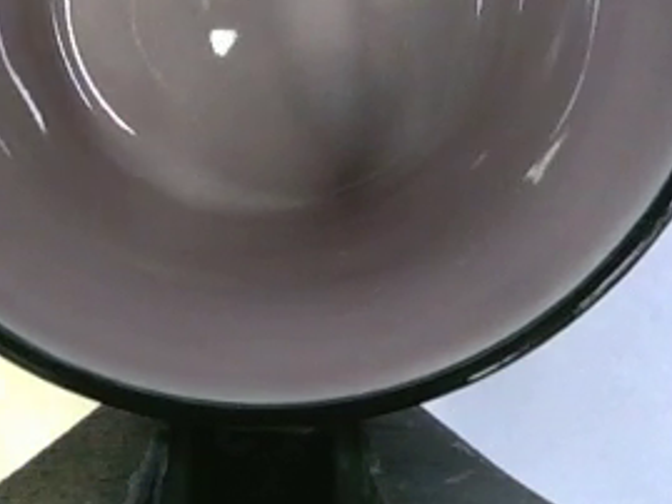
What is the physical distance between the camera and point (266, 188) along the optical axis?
0.128 metres

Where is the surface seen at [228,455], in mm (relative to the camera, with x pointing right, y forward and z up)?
(-12, 109, -23)

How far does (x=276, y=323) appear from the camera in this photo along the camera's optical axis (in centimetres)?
10.3

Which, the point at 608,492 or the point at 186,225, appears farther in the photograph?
the point at 608,492

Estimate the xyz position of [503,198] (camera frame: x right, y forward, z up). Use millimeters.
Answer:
(18, 108, 6)

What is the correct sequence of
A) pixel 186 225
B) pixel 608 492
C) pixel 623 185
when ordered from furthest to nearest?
pixel 608 492, pixel 186 225, pixel 623 185

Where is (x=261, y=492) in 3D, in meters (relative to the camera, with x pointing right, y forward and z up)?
(-0.009, 0.110, -0.027)

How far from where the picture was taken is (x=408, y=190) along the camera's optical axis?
12.3 cm

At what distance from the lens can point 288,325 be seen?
103 millimetres

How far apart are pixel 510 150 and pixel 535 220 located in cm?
1.5

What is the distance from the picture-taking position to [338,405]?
91 mm

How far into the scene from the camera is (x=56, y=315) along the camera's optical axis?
0.093 metres

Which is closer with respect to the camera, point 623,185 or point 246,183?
point 623,185

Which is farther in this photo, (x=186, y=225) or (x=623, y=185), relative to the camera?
(x=186, y=225)

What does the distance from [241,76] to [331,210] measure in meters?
0.022

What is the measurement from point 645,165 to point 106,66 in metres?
0.070

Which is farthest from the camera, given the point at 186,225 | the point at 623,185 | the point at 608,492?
the point at 608,492

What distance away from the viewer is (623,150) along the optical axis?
96 mm

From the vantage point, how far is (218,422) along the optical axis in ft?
0.302

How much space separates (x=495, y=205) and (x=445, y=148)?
18 millimetres

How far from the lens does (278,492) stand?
0.111 meters

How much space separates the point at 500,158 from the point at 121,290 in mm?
46

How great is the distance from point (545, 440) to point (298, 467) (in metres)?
0.144
